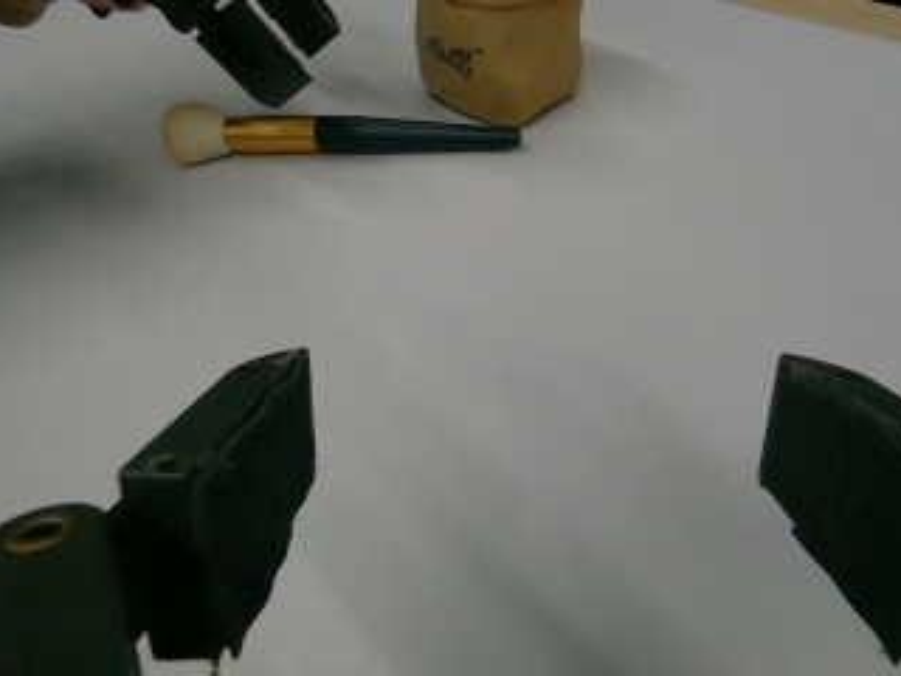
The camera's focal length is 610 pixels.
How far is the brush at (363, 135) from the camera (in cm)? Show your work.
Actual size: about 17.3 cm
Edge pixels: (164, 135), (519, 135)
Size in pixels = 519 - 164 = 355 px
Depth = focal length * actual size / size in pixels = 610 * 17.3 / 355 = 29.7 cm
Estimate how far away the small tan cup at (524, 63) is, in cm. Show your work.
Actual size: about 7.9 cm
Edge pixels: (420, 63), (581, 63)
Size in pixels = 581 - 420 = 161 px
Depth = focal length * actual size / size in pixels = 610 * 7.9 / 161 = 29.9 cm
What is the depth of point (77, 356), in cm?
23.4
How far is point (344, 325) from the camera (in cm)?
23.0
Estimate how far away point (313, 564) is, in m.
0.17
